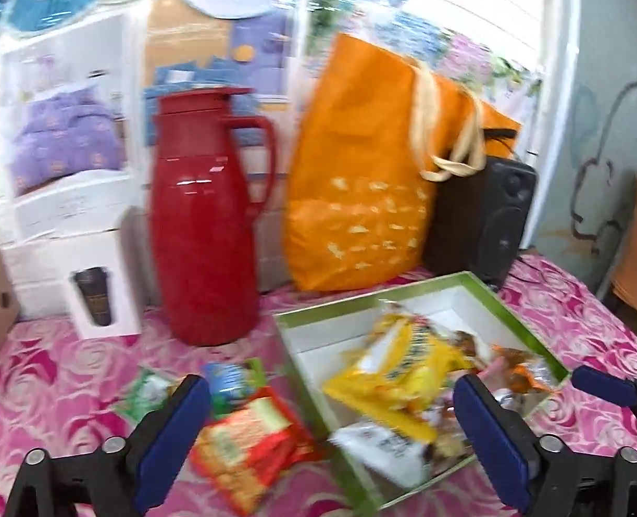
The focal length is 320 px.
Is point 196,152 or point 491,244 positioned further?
point 491,244

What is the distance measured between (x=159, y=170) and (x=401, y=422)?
1.056 feet

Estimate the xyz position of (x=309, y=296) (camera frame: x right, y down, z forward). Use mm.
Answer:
(-13, 54, 456)

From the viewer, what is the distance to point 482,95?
0.45 meters

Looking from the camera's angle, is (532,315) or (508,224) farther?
(532,315)

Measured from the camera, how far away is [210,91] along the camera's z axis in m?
0.27

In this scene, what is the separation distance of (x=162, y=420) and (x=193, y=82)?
38.3 centimetres

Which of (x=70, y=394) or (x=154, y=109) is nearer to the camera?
(x=70, y=394)

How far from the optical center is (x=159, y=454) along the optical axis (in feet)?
0.22

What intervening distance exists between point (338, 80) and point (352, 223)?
0.607 feet

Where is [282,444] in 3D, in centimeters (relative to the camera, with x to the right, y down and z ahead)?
(-3.1, 15.1, 22.9)

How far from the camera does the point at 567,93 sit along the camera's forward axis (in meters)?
0.45

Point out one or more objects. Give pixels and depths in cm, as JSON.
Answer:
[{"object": "orange tote bag", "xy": [362, 192], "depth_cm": 40.0}, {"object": "red thermos jug", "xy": [205, 234], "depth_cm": 32.2}, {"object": "white carton", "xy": [91, 280], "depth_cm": 31.4}, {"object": "red packet", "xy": [247, 447], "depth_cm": 22.0}, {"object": "yellow bag", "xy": [403, 369], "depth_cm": 22.4}, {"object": "green-rimmed white box", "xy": [371, 300], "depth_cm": 36.3}]

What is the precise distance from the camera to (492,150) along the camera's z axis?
0.44 metres

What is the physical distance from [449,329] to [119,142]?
1.664ft

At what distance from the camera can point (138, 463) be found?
0.06 m

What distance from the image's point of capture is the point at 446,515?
0.20 metres

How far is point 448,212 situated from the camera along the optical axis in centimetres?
46.1
